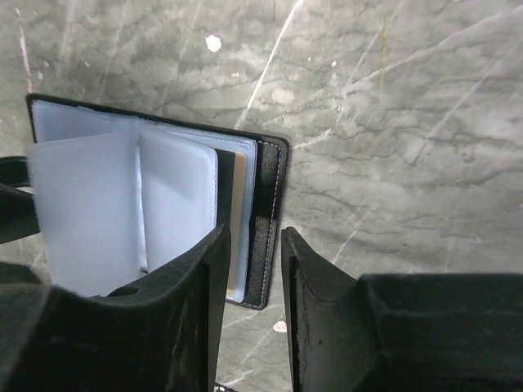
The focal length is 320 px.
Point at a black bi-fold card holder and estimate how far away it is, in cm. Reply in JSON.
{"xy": [131, 185], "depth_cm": 16.9}
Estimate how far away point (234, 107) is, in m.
0.15
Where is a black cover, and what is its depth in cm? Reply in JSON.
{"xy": [273, 149], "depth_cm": 15.1}
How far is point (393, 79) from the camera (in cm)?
12.8
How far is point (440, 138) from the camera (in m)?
0.13
